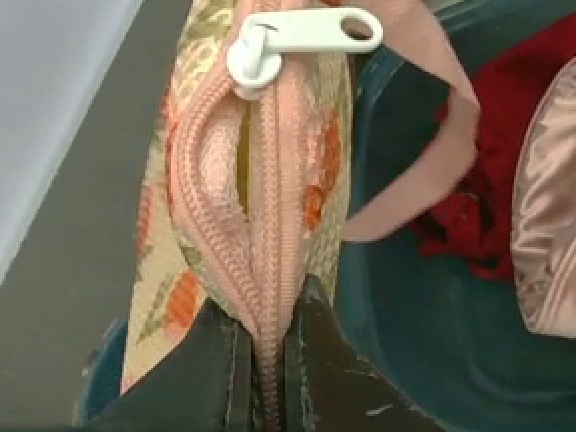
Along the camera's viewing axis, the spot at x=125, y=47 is 28.3 inches out.
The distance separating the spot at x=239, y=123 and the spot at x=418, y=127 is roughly 15.0 inches.
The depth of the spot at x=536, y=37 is 17.5 inches.
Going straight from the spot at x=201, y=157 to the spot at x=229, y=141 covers 0.2 inches.
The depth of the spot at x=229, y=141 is 4.4 inches.
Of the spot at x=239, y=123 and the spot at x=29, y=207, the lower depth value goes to the spot at x=239, y=123.
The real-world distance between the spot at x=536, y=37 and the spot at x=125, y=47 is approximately 15.9 inches.
